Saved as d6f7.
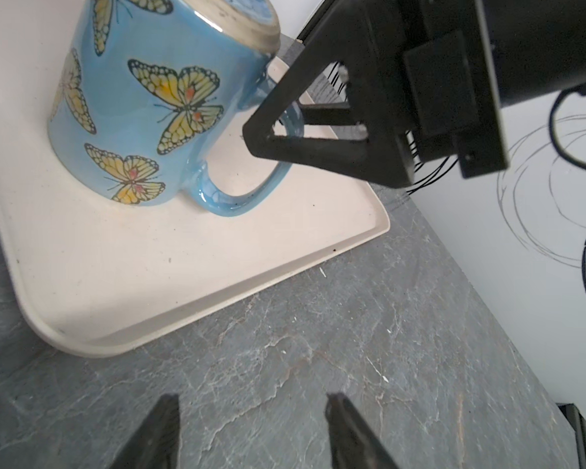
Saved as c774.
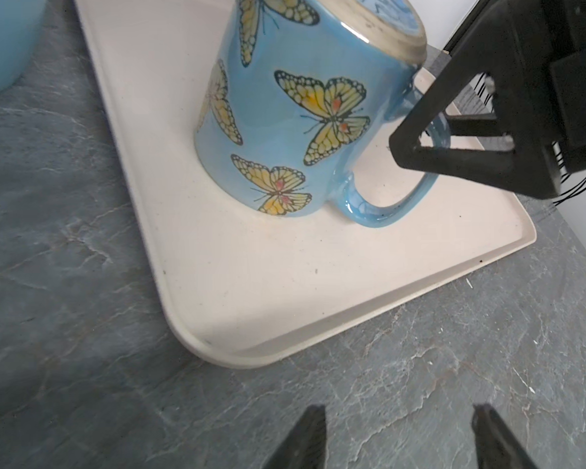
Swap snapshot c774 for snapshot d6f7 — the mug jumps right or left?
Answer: left
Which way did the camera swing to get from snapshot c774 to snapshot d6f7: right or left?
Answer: right
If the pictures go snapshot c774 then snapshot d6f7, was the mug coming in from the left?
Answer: no
